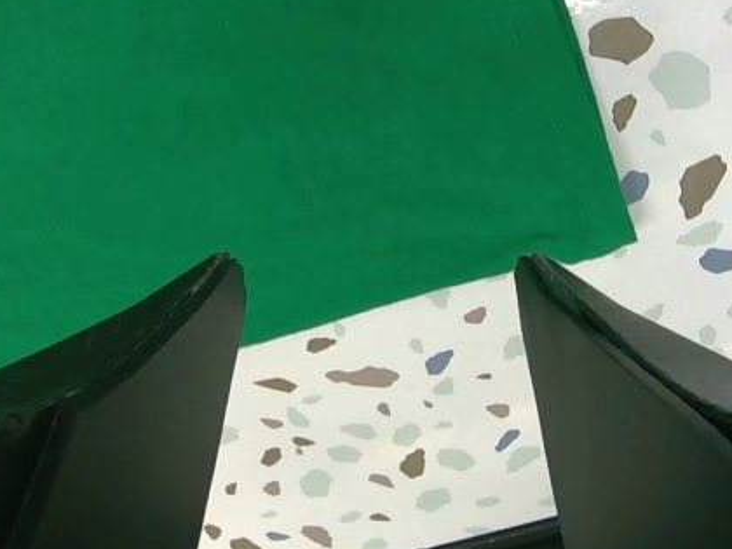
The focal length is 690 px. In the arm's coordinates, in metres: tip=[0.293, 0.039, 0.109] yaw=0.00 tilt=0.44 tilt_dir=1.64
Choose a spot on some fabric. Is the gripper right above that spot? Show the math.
Fabric: pixel (154, 13)
Where the gripper would land: (390, 114)
Error right in the image: about -0.077 m
Error up in the image: about 0.035 m
Image right, in the arm's axes = (cos(yaw), sin(yaw)) = (cos(0.00), sin(0.00)) = (1.000, 0.000)
Image up, in the arm's axes = (-sin(yaw), cos(yaw)) = (0.000, 1.000)
Move = error right * image right + error up * image up = -0.077 * (1.000, 0.000) + 0.035 * (0.000, 1.000) = (-0.077, 0.035) m
Target = tip + move = (0.293, 0.039) + (-0.077, 0.035) = (0.216, 0.074) m
Length of the move = sqrt((-0.077)^2 + 0.035^2) = 0.085 m
Lined up (within 0.02 m)? 0.085 >= 0.02, so no
